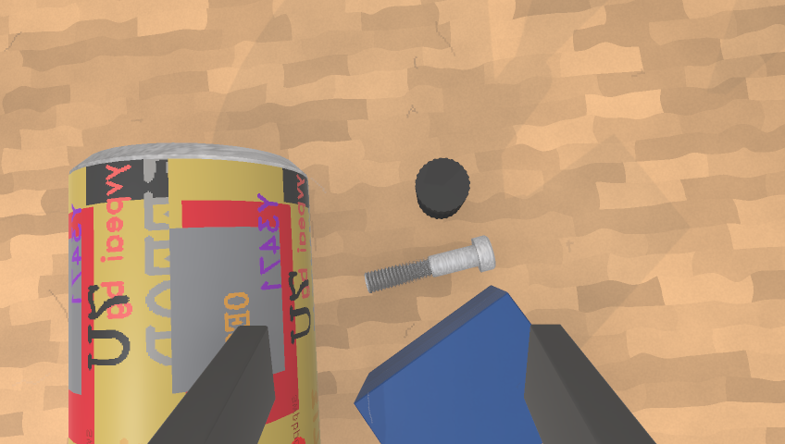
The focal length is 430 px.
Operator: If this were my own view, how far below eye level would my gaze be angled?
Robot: 83°.
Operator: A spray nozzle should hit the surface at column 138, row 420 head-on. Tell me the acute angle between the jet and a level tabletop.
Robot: 89°.
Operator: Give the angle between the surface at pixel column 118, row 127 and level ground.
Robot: 0°.
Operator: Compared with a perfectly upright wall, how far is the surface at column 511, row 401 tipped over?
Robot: 90°.
